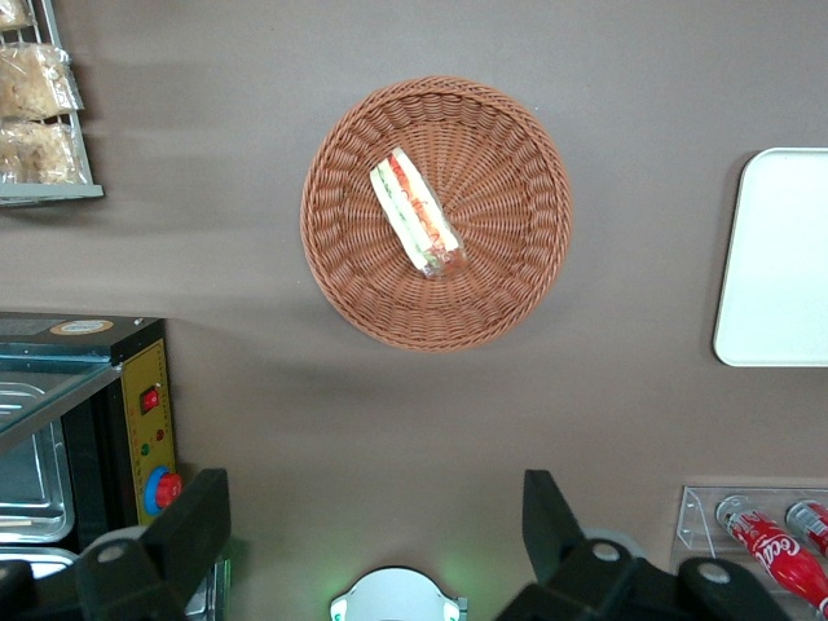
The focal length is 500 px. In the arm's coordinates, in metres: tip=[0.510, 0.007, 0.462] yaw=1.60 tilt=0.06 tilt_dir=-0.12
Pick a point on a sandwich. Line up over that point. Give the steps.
Sandwich: at (414, 214)
Where the gripper would land: (408, 276)
Error right in the picture ≈ 0.008 m
Error up in the picture ≈ 0.076 m
Picture right, in the arm's axes = (cos(yaw), sin(yaw)) = (cos(1.60), sin(1.60)) = (-0.029, 1.000)
Picture up, in the arm's axes = (-sin(yaw), cos(yaw)) = (-1.000, -0.029)
Move = error right × picture right + error up × picture up = 0.008 × (-0.029, 1.000) + 0.076 × (-1.000, -0.029) = (-0.076, 0.006) m
Goal = tip + move = (0.510, 0.007) + (-0.076, 0.006) = (0.434, 0.013) m
Distance to move = √((-0.076)² + 0.006²) = 0.076 m
Lined up already (within 0.02 m)? 0.076 ≥ 0.02, so no
